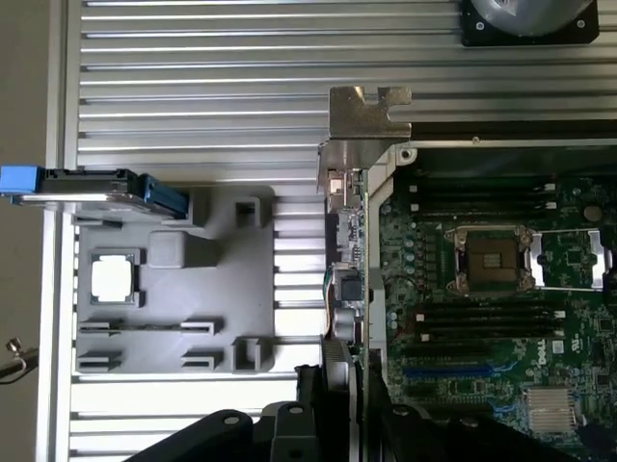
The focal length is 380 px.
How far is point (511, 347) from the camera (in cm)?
40.6
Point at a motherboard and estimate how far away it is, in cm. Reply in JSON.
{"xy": [499, 278], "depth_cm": 40.9}
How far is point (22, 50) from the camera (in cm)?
119.4
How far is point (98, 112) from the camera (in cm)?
44.5
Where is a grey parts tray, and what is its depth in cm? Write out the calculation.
Location: (180, 303)
Edges: (78, 280), (272, 280)
Span in pixels = 272 - 78 = 194 px
True span ≈ 21.8 cm
Depth = focal length * true span / span in pixels = 380 * 21.8 / 194 = 42.7 cm
